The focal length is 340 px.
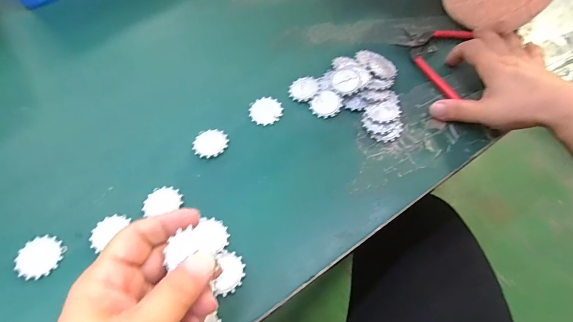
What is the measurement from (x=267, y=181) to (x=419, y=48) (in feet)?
0.790

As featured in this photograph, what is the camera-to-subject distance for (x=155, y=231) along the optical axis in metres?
0.208

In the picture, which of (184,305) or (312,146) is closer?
(184,305)

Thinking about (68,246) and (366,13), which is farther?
(366,13)

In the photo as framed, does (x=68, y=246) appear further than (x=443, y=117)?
No

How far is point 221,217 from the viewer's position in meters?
0.302

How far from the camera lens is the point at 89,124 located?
0.364m

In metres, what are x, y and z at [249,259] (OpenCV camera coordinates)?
(-0.030, 0.082, 0.284)

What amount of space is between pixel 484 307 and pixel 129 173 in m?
0.458

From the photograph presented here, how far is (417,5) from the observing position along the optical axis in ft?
1.442

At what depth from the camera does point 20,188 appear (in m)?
0.322

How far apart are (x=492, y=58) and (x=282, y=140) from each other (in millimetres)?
219

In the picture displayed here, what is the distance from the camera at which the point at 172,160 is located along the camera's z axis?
1.087ft

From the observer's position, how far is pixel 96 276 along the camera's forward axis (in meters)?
0.180

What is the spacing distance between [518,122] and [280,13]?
0.298 metres

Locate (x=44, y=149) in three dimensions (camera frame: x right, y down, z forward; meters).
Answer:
(-0.247, -0.012, 0.349)

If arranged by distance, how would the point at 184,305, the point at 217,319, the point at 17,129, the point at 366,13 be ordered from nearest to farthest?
the point at 184,305 → the point at 217,319 → the point at 17,129 → the point at 366,13

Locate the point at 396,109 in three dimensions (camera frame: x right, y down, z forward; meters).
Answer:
(0.111, -0.052, 0.346)

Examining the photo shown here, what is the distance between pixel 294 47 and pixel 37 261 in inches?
13.04

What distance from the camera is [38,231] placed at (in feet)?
0.969

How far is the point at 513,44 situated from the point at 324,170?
0.252 meters

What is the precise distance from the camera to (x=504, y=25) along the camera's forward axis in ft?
1.259

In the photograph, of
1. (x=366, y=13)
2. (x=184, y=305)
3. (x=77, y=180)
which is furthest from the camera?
(x=366, y=13)
